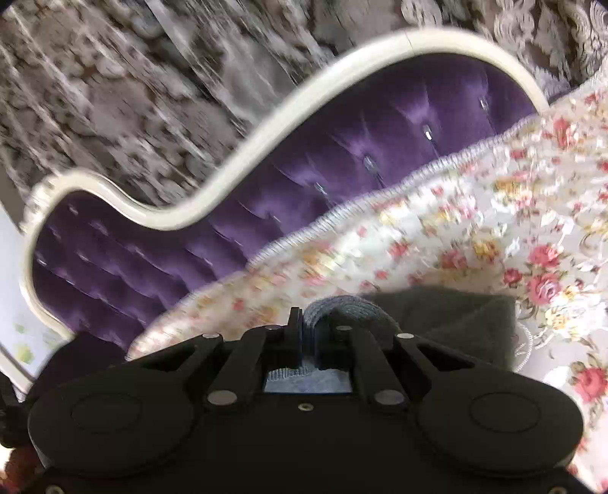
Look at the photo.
- depth from camera for the surface at 486,196
Give it in cm. Number only.
= 24
- Between the surface at 142,121 and the surface at 388,99, which is further from where the shot was taken?
= surface at 142,121
- distance from camera to the surface at 236,24? Give it in cm. Number only.
= 31
- Distance of the surface at 280,122 from the lens? Give it in cm. Number only.
= 41
